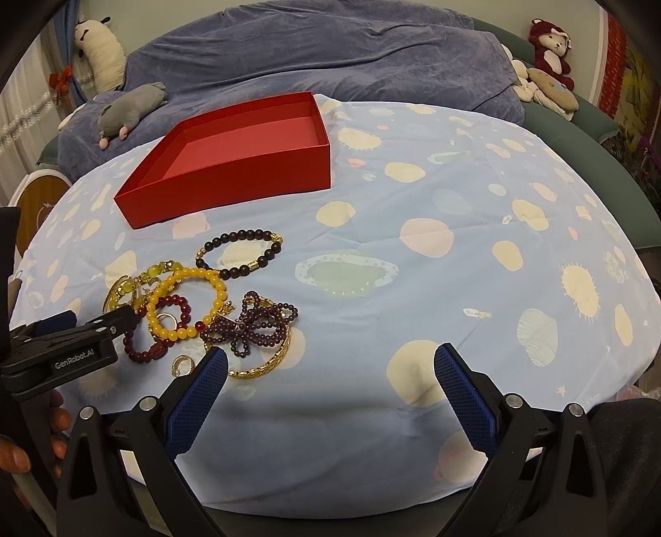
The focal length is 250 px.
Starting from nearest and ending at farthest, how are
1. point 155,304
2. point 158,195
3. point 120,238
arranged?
point 155,304
point 158,195
point 120,238

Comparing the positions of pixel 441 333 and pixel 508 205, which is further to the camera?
pixel 508 205

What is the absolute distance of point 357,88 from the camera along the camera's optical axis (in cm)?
73.5

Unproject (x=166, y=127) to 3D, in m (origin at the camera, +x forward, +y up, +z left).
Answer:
(0.723, 0.595, 0.654)

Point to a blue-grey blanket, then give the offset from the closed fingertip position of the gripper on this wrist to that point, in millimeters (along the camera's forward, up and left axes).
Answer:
(331, 62), offset (765, 1056, 5)

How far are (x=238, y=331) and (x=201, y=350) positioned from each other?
3.7cm

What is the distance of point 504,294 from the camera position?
0.166 m

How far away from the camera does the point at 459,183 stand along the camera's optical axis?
24.9 cm

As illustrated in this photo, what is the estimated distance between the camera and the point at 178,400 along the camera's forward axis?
0.069 meters

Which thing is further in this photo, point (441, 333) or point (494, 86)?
point (494, 86)

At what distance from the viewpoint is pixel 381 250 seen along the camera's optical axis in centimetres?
19.5

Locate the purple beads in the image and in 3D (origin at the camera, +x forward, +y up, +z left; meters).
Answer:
(256, 326), at (0.147, -0.029, 0.045)

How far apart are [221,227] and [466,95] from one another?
1080mm

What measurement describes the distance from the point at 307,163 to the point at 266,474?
23.6 centimetres

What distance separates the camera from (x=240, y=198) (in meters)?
0.231

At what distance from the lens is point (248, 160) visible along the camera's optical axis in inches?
7.83

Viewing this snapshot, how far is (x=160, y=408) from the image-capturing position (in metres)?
0.063

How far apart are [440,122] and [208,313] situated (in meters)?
0.463

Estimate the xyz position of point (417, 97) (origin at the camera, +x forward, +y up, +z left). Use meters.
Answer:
(0.745, 0.675, -0.321)
